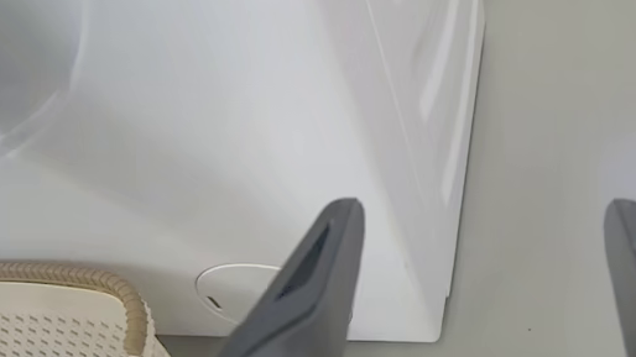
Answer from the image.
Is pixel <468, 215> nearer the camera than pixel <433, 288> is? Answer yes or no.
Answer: No.
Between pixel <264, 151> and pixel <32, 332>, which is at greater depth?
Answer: pixel <32, 332>
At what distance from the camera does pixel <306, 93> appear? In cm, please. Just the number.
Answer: 26.9
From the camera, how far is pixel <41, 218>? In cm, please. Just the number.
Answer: 41.2
